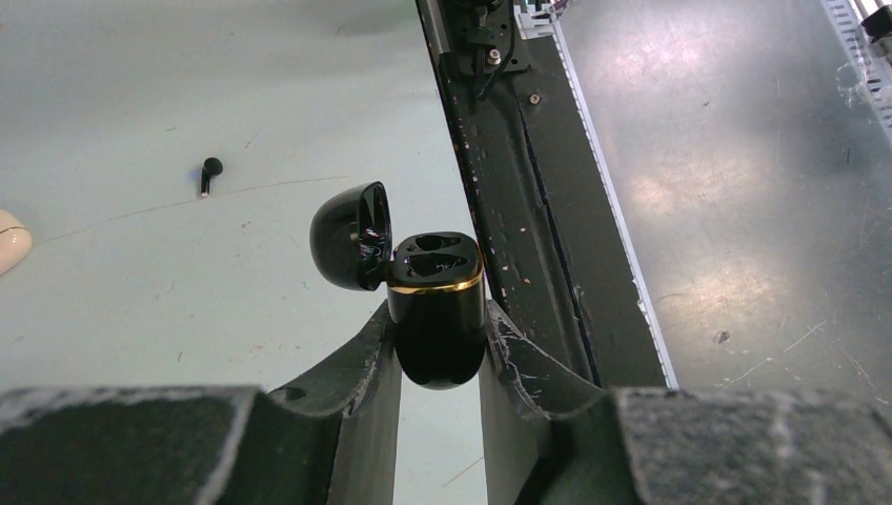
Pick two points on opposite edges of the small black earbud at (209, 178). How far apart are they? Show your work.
Physical size ≈ 3.3 cm
Endpoints: (203, 196), (216, 158)
Apparent size = √((216 - 203)² + (196 - 158)²) = 40 px
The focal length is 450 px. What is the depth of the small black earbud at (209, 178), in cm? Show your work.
Distance from the camera = focal length × physical size / apparent size = 450 × 3.3 / 40 = 37.1 cm
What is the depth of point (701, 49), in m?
0.478
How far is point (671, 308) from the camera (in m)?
0.396
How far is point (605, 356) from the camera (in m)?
0.374
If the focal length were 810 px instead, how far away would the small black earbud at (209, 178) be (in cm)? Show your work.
Distance from the camera = focal length × physical size / apparent size = 810 × 3.3 / 40 = 66.8 cm
